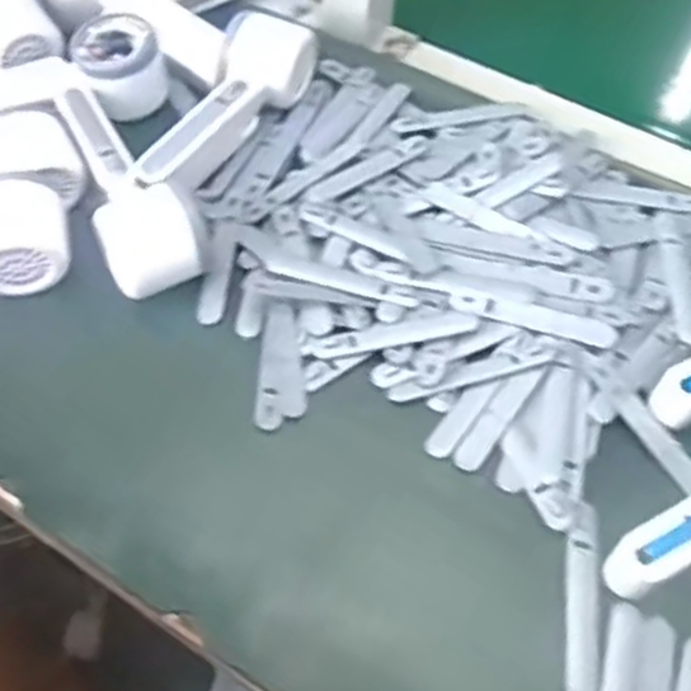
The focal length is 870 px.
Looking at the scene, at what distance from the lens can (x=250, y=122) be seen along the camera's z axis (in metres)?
0.583

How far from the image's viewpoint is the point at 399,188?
562mm

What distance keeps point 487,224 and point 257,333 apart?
0.526ft

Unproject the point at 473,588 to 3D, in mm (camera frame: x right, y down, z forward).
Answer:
(63, 119, 451)

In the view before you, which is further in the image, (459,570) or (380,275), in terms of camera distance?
(380,275)

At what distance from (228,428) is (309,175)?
0.179 meters

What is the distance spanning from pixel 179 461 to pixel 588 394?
0.230 metres

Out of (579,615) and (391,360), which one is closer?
(579,615)

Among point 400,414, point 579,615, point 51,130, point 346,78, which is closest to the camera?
point 579,615

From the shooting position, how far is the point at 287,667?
42.8 cm

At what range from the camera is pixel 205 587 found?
44.7 cm

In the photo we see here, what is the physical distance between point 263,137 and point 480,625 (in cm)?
33.4

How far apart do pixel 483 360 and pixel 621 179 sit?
0.176 metres

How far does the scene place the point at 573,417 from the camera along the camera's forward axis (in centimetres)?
49.1

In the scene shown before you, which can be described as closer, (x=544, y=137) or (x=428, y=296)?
(x=428, y=296)

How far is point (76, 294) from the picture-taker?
20.09 inches

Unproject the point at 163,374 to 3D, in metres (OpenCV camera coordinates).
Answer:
(-0.105, 0.016, 0.500)

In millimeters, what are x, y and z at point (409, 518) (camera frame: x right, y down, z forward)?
(33, 89, 466)

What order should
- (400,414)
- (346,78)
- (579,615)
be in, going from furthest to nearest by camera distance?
(346,78), (400,414), (579,615)

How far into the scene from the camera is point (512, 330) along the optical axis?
512 mm

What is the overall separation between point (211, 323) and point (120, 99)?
0.176m

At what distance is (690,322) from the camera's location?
1.720ft

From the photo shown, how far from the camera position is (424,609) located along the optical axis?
446mm
